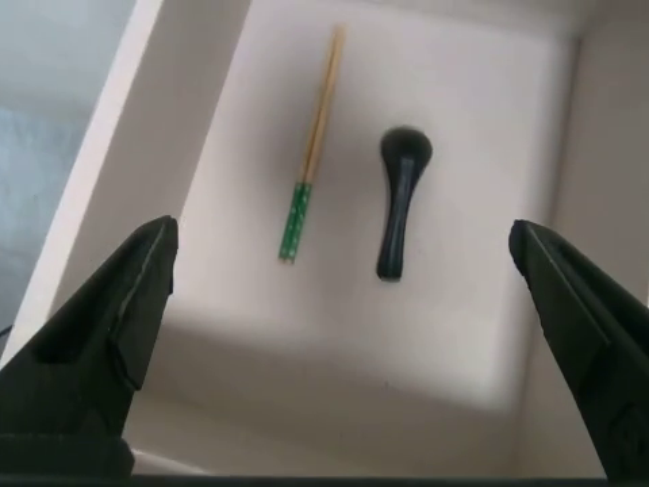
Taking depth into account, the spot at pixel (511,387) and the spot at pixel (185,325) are 29.6 centimetres apart.
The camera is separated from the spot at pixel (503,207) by 42.9 centimetres.
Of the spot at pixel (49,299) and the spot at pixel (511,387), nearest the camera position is the spot at pixel (49,299).
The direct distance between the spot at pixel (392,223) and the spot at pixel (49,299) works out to 27.2 centimetres.
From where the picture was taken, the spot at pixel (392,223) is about 40.2 centimetres away.
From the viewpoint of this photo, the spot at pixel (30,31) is 45.1 centimetres away.
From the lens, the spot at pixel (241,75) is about 42.9 centimetres away.
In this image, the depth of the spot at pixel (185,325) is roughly 39.5 centimetres.
